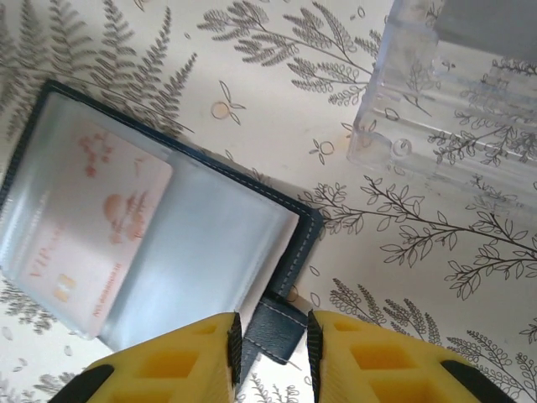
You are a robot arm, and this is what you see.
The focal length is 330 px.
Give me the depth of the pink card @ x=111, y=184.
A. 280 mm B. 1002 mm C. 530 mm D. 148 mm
D
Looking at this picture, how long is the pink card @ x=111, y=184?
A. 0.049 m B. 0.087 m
B
